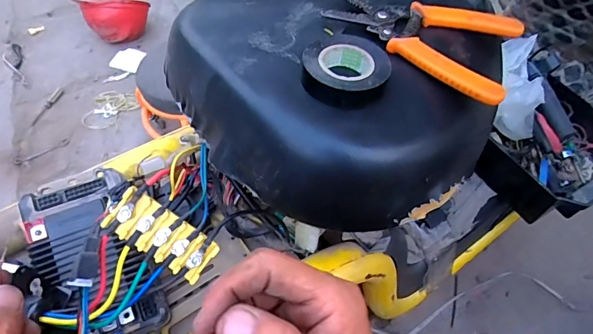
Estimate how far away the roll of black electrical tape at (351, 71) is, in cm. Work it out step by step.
Edges: (302, 69), (391, 69)
Real size ≈ 6.2 cm
Apparent size = 391 - 302 = 89 px
Focal length ≈ 410 px
Distance = focal length · real size / apparent size = 410 · 6.2 / 89 = 28.6 cm
